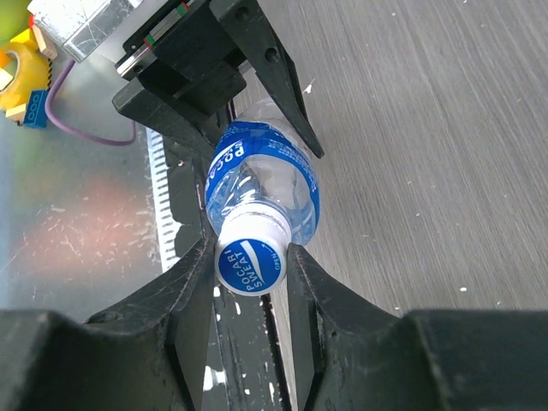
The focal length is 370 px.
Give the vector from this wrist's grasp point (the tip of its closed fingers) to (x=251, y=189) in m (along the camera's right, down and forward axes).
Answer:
(-0.002, -0.025, 0.030)

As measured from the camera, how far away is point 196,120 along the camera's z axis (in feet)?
0.802

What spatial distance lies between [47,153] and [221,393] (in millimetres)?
477

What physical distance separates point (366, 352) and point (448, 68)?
429 mm

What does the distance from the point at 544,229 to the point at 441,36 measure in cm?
22.6

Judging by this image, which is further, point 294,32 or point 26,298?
point 26,298

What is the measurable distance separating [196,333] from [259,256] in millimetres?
55

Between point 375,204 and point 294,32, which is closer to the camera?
point 375,204

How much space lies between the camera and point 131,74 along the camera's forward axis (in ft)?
0.677

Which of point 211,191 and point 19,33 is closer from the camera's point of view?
point 211,191

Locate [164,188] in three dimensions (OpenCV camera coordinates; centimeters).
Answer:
(-14.8, -2.3, 49.6)

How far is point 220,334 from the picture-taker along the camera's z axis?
0.425 m

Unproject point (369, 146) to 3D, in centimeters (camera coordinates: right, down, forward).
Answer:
(10.4, -6.4, 41.2)

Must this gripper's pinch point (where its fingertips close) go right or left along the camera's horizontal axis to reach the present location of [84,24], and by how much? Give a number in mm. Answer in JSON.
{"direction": "left", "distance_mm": 67}

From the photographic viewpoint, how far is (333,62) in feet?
1.475

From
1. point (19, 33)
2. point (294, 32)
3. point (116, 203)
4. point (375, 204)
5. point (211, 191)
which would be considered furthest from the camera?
point (19, 33)

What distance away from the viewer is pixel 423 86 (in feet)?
1.328

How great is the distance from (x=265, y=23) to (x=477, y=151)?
27.0 centimetres

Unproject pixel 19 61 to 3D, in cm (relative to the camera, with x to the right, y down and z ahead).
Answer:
(-43.3, -24.5, 60.5)

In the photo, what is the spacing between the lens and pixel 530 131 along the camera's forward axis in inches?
14.14

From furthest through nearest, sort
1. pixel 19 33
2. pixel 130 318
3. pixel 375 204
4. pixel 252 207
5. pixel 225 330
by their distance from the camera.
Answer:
pixel 19 33 → pixel 225 330 → pixel 375 204 → pixel 252 207 → pixel 130 318

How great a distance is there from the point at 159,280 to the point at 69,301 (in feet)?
1.664

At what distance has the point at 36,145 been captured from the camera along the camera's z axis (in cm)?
61.6

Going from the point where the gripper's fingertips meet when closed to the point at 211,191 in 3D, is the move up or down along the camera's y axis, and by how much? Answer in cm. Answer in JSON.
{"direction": "up", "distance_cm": 2.4}

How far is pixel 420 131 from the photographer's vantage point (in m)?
0.395

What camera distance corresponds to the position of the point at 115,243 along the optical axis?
50.7cm

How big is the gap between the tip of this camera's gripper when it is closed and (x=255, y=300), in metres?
0.285
